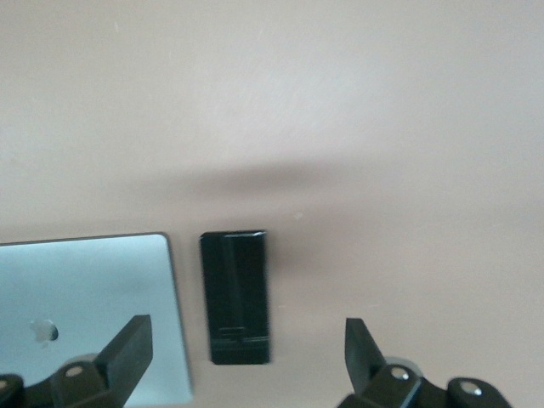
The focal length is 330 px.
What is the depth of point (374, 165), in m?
0.338
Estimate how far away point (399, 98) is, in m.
0.324
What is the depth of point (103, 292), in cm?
36.2
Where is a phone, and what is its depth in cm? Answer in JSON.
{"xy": [247, 334], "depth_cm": 37.0}
